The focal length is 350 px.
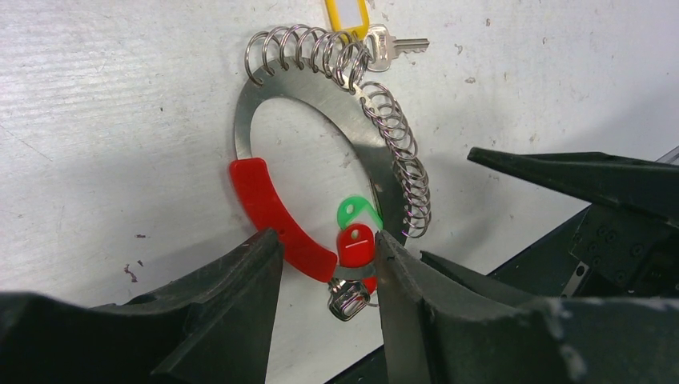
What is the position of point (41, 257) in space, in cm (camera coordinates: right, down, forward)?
(-11.0, 2.3, 12.7)

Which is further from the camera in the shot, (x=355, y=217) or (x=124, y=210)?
(x=355, y=217)

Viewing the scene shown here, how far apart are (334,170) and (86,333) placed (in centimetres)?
15.6

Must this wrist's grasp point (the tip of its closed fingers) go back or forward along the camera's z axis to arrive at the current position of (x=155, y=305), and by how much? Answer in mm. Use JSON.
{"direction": "back", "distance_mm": 83}

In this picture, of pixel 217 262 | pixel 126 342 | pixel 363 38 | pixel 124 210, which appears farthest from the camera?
pixel 363 38

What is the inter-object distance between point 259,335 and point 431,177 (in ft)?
0.533

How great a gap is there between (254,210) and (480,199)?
0.180 m

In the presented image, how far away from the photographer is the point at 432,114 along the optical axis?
0.227 m

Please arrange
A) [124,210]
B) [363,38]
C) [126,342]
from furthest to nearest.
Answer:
[363,38]
[124,210]
[126,342]

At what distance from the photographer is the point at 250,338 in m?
0.099

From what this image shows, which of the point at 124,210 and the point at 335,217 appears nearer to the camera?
the point at 124,210

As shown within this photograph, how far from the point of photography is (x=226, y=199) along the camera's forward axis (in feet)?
0.528

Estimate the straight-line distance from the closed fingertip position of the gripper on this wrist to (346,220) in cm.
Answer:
5.1

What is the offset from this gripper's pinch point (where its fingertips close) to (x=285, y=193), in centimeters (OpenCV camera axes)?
(-2.1, -1.8, 2.7)

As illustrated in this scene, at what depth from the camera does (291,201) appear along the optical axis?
0.179m

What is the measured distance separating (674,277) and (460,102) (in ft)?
0.488

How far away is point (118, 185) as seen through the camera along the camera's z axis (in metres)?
0.137

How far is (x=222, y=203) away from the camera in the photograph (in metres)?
0.160

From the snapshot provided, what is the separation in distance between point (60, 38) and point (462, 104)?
221mm

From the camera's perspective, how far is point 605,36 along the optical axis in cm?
34.5

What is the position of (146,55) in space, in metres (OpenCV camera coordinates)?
(-0.076, -0.056, 0.136)

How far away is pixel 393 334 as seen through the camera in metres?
0.094

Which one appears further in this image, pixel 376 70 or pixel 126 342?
pixel 376 70

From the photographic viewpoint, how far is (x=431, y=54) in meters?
0.219

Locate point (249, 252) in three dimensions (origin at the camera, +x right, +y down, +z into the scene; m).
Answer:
(-0.028, 0.018, 0.110)

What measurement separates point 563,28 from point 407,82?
0.639ft

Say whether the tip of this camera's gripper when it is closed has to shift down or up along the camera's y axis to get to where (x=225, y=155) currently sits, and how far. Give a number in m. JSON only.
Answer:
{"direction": "up", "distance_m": 0.035}
